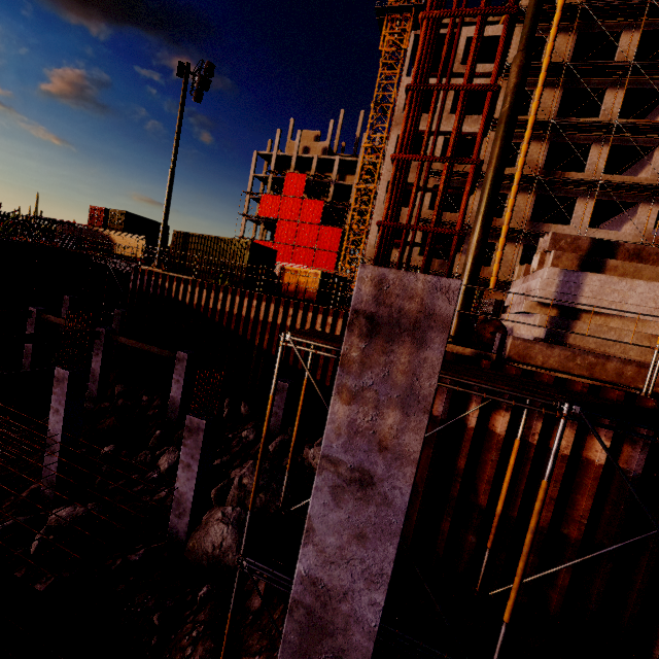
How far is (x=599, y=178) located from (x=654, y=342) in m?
24.1

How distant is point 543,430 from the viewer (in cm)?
571

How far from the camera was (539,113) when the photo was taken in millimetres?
25906

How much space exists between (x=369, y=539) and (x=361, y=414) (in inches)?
31.1

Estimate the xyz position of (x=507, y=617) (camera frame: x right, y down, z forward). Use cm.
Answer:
(238, 386, 442)

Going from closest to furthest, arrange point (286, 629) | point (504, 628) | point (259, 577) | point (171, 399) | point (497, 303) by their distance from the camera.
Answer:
point (286, 629)
point (504, 628)
point (259, 577)
point (171, 399)
point (497, 303)

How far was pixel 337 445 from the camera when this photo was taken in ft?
6.95

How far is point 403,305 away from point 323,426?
47.3ft

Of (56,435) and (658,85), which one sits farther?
(658,85)

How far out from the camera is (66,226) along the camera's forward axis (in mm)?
36469

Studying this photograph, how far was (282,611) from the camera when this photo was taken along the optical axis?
6887 mm

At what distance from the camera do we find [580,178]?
23.8 meters

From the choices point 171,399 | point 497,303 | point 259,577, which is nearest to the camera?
point 259,577

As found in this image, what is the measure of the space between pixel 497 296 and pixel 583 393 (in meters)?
24.5

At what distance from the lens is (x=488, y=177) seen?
6445 millimetres

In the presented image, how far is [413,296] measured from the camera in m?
1.94

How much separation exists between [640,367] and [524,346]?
201cm

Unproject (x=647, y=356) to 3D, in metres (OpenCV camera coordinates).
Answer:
(7.71, 0.66, 8.00)

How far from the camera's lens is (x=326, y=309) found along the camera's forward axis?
1530 cm

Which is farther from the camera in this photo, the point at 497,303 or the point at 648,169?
the point at 648,169

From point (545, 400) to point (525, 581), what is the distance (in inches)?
153

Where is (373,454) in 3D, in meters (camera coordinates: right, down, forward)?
(0.27, 0.78, 2.05)

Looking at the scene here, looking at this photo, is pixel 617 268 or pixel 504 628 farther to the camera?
pixel 617 268
